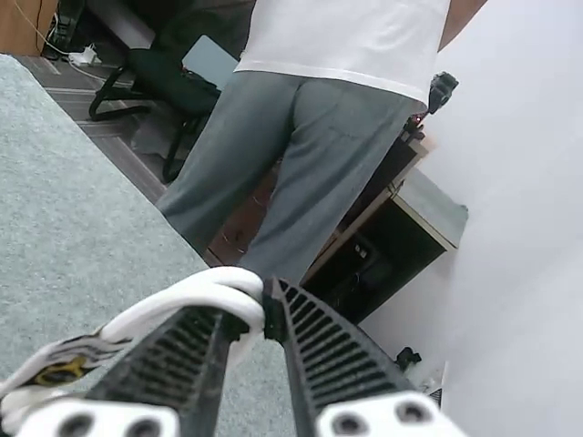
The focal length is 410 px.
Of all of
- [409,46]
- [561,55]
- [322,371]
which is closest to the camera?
[322,371]

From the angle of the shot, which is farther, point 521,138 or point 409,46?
point 521,138

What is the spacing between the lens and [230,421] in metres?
0.45

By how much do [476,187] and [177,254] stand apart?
62.53 inches

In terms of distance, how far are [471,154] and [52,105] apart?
5.449 feet

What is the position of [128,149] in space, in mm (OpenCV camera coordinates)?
(-696, -292, 1840)

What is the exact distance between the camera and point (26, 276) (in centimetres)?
43.4

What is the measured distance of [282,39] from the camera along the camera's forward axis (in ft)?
2.66

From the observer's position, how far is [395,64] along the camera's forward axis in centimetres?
77.4

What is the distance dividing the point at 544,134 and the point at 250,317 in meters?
1.91

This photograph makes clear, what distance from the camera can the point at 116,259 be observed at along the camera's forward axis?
20.42 inches

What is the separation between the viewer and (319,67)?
31.44 inches

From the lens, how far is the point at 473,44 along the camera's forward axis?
1743mm

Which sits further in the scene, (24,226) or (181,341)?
(24,226)

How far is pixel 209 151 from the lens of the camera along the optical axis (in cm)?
92.1

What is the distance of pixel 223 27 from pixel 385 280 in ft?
4.26

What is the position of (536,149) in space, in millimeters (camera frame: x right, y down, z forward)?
(1019, -268, 1693)

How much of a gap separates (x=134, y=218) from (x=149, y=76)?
4.372 feet

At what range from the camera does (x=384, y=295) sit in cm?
167.1

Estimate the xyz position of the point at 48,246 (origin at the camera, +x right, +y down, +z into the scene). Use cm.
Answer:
(-27.0, 3.5, 47.5)

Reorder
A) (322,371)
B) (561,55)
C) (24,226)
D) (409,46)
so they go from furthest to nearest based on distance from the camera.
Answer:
(561,55)
(409,46)
(24,226)
(322,371)

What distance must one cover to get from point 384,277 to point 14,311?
1.42 metres

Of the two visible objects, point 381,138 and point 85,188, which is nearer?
point 85,188
